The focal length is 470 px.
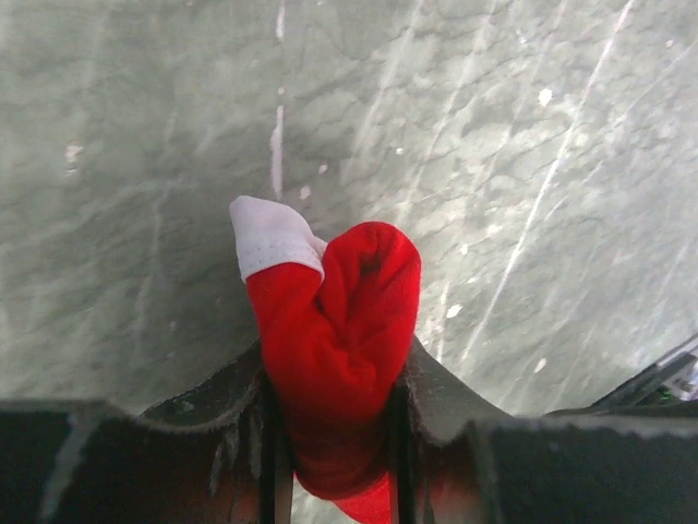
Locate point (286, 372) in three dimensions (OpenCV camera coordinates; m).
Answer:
(-0.012, 0.022, 0.094)

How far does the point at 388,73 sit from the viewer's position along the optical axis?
0.14m

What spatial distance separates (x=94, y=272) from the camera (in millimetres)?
114

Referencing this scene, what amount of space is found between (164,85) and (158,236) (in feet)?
0.12

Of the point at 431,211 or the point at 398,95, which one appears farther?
the point at 431,211

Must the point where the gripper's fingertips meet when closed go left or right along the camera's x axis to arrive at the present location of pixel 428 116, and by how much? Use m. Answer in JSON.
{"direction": "right", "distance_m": 0.027}

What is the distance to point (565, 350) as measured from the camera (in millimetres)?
289

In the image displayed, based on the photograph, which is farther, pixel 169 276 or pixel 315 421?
pixel 169 276

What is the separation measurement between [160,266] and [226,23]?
2.41 inches

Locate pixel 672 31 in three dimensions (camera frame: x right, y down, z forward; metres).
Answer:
(0.158, -0.113, 0.222)

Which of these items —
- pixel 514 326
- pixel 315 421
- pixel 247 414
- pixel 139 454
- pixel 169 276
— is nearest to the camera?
pixel 139 454

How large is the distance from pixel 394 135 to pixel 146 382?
103mm

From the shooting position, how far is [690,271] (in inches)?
14.84

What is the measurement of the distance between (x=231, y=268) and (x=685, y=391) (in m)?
0.52

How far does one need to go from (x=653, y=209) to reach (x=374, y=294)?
264 millimetres

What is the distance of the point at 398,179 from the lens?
158 mm

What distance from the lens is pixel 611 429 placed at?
33mm

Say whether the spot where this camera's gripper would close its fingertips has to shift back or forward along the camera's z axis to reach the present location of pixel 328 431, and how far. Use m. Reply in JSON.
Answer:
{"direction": "back", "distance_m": 0.050}

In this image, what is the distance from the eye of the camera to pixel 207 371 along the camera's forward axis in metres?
0.14

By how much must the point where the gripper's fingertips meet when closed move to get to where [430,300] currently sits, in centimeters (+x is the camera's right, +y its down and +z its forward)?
(3.4, -0.3, 4.2)

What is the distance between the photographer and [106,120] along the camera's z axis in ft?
0.34

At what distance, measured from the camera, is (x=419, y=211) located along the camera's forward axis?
16.8 cm

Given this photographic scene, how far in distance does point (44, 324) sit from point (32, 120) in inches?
1.83

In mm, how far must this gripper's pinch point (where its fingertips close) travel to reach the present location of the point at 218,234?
48

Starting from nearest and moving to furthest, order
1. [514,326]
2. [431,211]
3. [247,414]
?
[247,414] → [431,211] → [514,326]

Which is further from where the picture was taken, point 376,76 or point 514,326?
point 514,326

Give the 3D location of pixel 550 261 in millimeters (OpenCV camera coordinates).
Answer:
(103, 0, 236)
